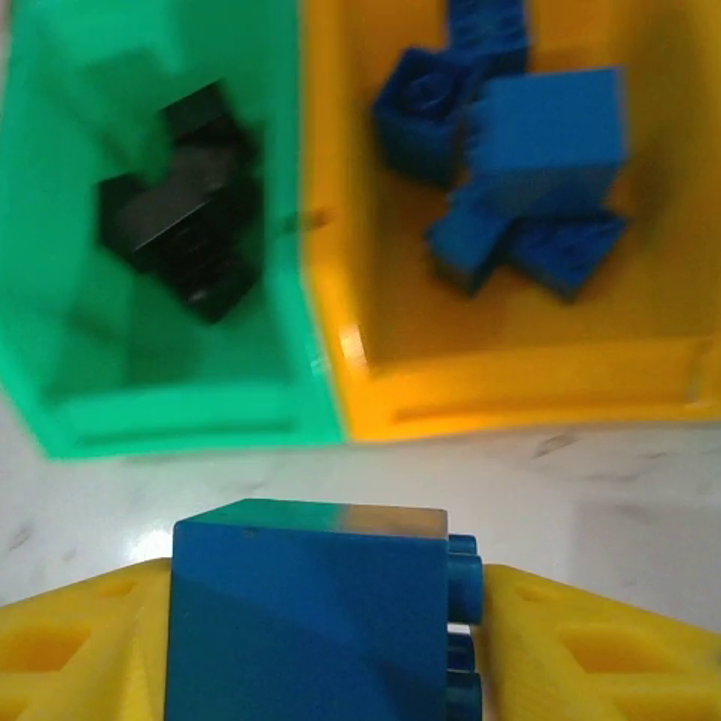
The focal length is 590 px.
Q: If the blue lego located at (310, 607) rolls and bumps the smooth blue block located at (485, 29), does the smooth blue block located at (485, 29) get pushed left or right as the camera sees it?
1: left 2: right
A: 2: right
Q: Pulling the smooth blue block located at (485, 29) toward the side edge of the photo it's closest to: left or right?
1: right 2: left
A: 1: right
Q: Of the blue lego located at (310, 607) or the blue brick located at (546, 150), which would a left-moving sweep hit last?
1: the blue lego 2: the blue brick
A: 1: the blue lego
Q: When the blue brick located at (546, 150) is dragged toward the photo's centre, which side of it leads, left or right?
1: right 2: left
A: 2: left
